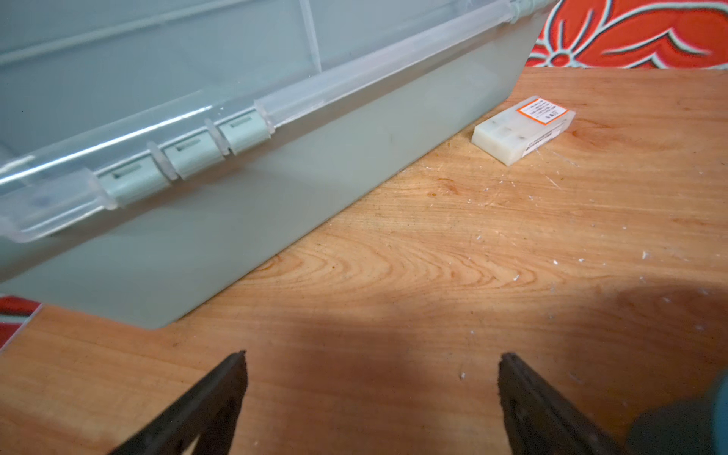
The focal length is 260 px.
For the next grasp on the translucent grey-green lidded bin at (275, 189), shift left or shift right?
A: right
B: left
B
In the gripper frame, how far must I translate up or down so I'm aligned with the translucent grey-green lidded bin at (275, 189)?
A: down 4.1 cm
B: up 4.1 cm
B
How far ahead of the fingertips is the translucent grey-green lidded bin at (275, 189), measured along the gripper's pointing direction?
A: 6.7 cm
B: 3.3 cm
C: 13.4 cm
A
